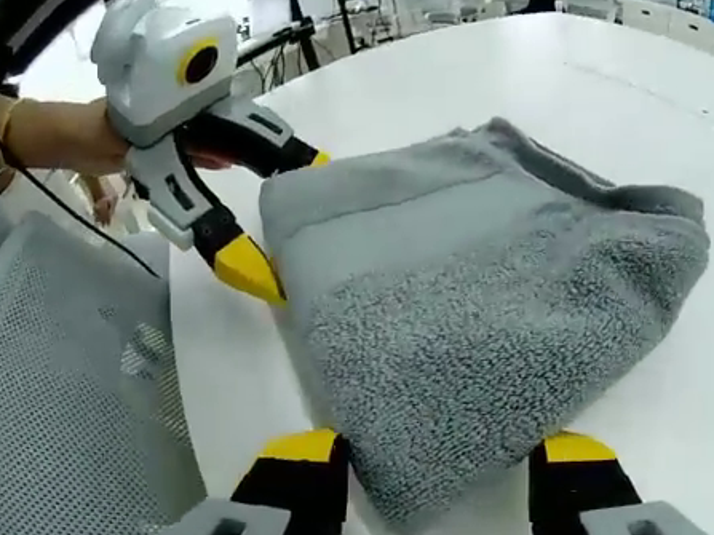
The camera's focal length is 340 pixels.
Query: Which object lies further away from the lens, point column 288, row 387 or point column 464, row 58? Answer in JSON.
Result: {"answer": "point column 464, row 58"}
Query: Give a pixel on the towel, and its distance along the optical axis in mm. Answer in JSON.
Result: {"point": [491, 309], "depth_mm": 106}
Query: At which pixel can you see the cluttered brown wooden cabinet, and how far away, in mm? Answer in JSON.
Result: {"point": null, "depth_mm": null}
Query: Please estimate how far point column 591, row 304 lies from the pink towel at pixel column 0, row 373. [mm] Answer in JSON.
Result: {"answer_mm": null}
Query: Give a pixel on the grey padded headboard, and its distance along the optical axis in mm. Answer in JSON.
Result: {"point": null, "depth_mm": null}
